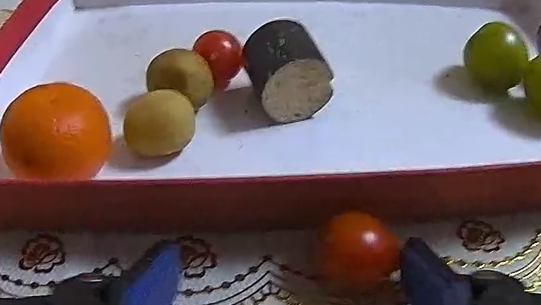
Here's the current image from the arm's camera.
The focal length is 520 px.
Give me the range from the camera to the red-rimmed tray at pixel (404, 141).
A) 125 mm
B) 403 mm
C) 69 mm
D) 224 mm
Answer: D
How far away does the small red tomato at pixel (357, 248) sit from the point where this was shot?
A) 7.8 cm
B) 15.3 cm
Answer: B
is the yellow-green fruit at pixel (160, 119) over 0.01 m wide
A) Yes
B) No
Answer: A
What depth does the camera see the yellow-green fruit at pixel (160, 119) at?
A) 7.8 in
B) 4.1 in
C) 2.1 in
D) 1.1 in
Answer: A
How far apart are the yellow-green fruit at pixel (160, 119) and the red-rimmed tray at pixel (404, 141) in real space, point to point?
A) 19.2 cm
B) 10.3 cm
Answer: B
